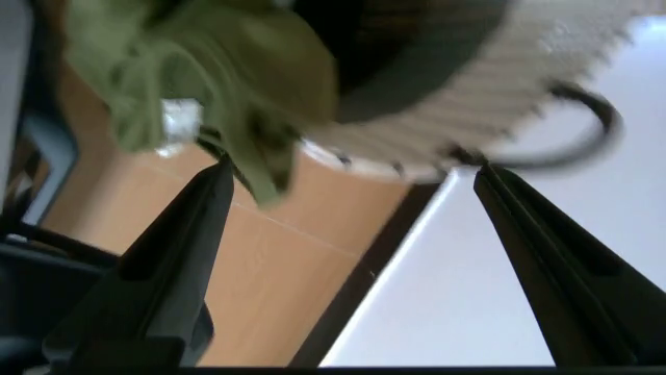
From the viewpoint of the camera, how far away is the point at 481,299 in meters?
0.738

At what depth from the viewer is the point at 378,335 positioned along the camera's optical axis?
2.944ft

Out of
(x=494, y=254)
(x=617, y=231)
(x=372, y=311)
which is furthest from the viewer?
(x=372, y=311)

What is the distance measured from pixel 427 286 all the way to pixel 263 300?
1.359 feet

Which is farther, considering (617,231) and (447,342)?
(447,342)

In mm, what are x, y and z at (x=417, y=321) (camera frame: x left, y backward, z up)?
(-208, -830, -323)

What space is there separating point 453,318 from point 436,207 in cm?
27.2

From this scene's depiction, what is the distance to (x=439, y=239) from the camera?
85.8 centimetres

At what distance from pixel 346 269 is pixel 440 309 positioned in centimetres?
27.0

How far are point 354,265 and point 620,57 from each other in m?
0.737

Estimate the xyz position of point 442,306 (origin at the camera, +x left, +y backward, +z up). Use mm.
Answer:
(-258, -796, -276)

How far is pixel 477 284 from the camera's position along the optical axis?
752mm

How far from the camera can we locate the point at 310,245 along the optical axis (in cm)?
86.2

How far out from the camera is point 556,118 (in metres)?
0.698

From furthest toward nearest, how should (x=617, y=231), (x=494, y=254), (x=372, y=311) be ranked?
1. (x=372, y=311)
2. (x=494, y=254)
3. (x=617, y=231)

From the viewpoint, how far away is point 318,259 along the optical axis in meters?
0.891

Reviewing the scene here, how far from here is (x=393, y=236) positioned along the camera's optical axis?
0.935m

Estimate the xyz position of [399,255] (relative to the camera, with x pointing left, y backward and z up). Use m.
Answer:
(-0.179, -0.920, -0.179)

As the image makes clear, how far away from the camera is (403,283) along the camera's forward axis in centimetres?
89.0

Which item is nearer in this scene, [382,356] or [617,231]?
[617,231]

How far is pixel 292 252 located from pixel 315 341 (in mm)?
301

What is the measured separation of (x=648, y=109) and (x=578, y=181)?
15.8cm
